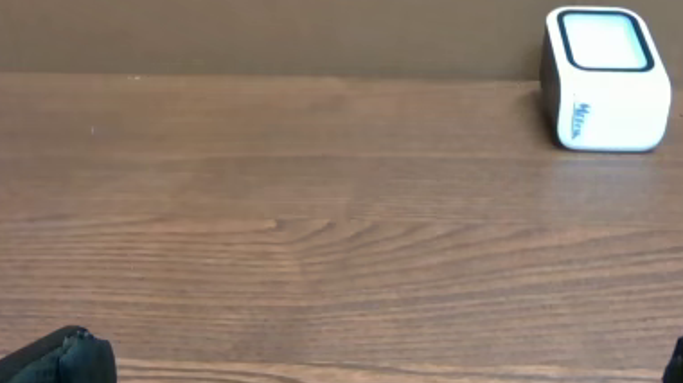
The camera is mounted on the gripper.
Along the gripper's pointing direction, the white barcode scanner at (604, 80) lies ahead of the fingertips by 0.38 m.
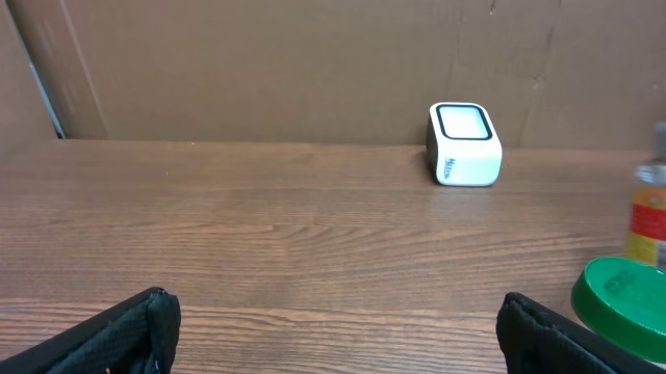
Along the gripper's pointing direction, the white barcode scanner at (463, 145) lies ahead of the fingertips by 0.38 m.
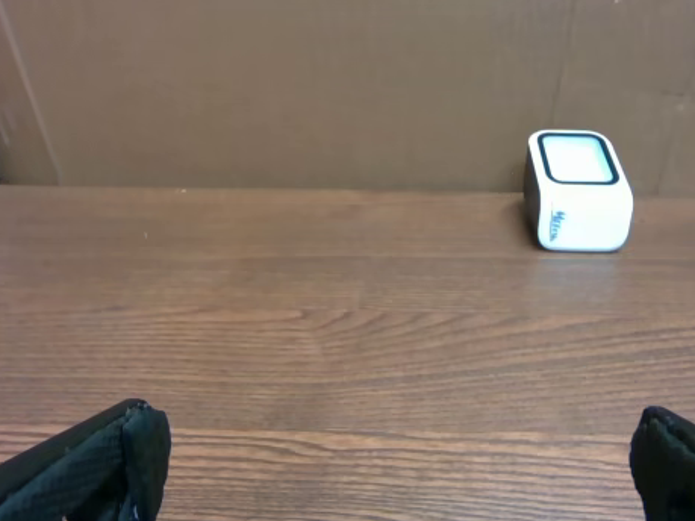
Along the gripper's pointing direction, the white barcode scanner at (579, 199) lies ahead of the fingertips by 0.38 m.
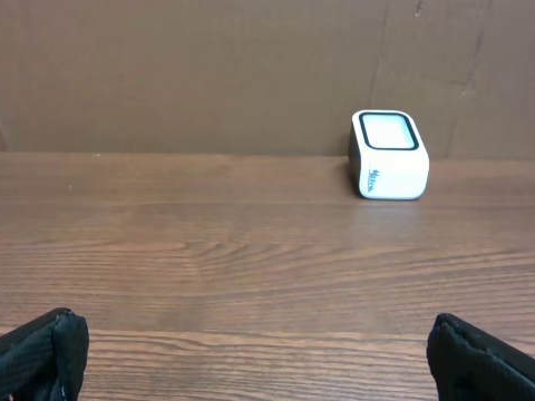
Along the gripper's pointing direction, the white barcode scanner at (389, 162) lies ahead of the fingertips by 0.38 m.
